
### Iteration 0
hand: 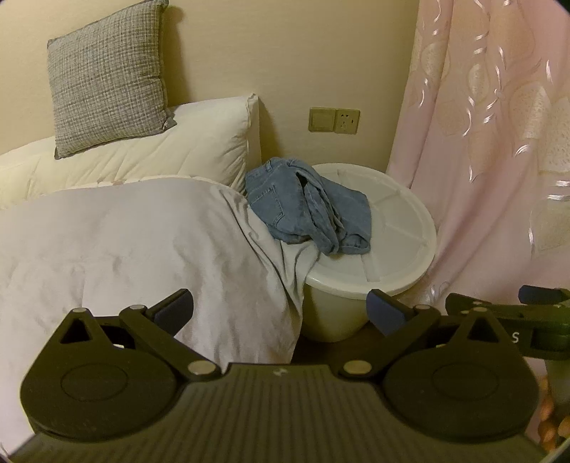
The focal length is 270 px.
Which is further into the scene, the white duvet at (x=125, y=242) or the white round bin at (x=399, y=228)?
the white round bin
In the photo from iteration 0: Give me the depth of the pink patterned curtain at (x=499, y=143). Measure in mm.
389 millimetres
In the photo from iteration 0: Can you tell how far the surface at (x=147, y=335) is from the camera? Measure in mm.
74 millimetres

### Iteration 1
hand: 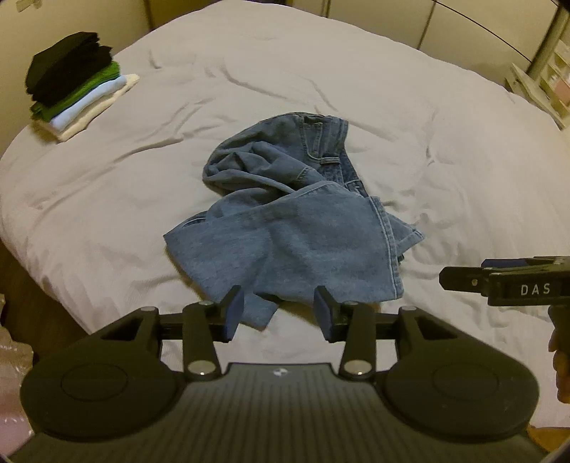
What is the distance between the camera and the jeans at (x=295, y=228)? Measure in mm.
400 millimetres
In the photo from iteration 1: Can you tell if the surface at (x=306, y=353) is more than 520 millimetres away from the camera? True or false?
false
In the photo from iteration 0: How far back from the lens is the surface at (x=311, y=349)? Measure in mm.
944 millimetres
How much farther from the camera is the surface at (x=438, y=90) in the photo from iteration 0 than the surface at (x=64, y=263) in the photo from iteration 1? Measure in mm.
149 millimetres
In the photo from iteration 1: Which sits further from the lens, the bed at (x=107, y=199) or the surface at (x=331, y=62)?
the surface at (x=331, y=62)
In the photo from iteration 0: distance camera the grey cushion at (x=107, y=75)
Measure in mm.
468 millimetres
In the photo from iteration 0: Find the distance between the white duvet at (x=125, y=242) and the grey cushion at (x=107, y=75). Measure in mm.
423 millimetres
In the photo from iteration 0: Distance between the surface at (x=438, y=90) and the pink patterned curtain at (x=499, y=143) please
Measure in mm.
236 millimetres
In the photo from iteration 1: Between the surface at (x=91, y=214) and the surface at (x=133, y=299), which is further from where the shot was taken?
the surface at (x=91, y=214)
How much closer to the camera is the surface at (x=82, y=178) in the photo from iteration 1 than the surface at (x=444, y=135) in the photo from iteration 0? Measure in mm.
80 millimetres
